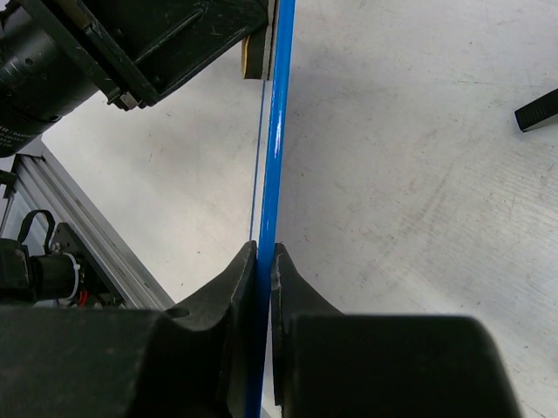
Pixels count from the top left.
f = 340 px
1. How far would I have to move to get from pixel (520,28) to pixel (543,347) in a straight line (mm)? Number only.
206
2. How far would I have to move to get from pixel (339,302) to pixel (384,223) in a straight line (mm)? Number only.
75
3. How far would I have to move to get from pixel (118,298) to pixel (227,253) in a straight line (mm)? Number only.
201
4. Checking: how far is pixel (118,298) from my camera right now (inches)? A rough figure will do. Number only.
18
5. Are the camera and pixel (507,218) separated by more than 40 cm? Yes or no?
No
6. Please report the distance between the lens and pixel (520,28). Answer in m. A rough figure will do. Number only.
0.22
